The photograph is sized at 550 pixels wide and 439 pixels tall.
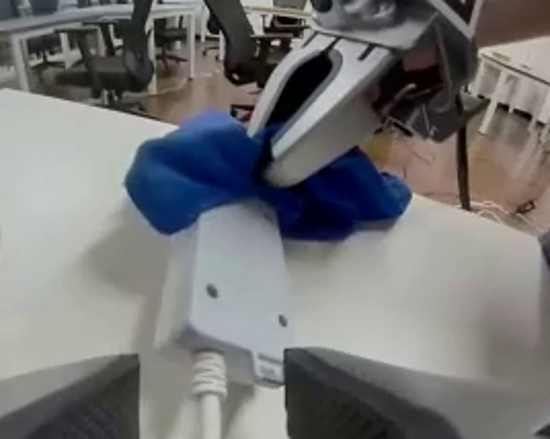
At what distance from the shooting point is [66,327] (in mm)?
137

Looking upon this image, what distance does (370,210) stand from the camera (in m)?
0.24

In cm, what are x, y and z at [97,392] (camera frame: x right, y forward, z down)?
(-4.7, 7.1, 5.0)

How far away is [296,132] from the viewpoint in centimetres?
17.1

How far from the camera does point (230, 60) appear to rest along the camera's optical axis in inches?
65.88

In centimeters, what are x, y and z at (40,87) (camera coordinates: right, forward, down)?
(-224.6, 227.8, -130.0)

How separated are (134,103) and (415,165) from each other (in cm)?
218.0

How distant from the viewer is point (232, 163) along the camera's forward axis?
0.571 ft

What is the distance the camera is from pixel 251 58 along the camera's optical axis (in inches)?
69.84

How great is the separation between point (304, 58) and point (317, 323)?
17.0 cm

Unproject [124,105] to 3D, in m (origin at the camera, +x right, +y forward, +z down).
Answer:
(-1.119, 2.045, -0.871)

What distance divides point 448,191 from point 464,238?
6.567 feet

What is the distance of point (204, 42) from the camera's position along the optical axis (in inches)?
146.75

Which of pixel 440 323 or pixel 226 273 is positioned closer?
pixel 226 273

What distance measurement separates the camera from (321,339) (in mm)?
169

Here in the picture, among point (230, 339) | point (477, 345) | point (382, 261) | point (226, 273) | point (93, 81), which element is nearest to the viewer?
point (230, 339)

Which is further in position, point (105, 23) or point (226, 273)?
point (105, 23)

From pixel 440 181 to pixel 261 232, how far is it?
2.25m

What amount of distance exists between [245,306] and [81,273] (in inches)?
4.48

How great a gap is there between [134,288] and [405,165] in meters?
2.31

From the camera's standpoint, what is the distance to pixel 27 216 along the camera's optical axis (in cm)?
18.9

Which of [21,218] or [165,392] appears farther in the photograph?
[21,218]

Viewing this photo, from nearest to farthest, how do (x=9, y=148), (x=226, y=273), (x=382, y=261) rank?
(x=226, y=273), (x=382, y=261), (x=9, y=148)
